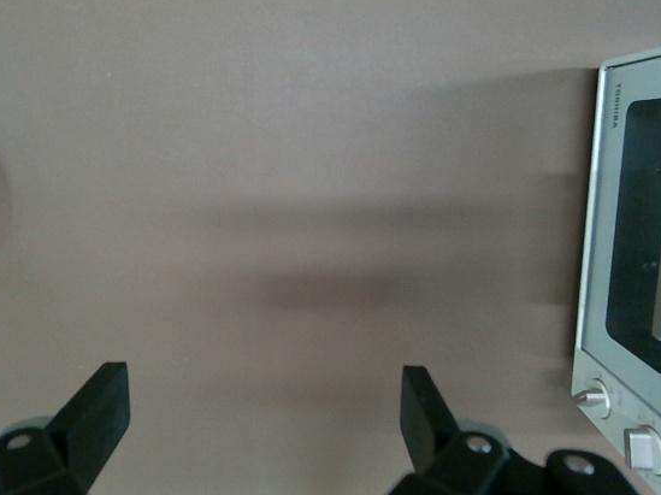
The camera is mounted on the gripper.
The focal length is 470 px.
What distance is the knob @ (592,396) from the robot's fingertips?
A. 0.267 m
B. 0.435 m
B
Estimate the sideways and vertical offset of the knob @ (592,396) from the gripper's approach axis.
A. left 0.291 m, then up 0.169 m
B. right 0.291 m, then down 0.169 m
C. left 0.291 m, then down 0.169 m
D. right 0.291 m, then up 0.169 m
B
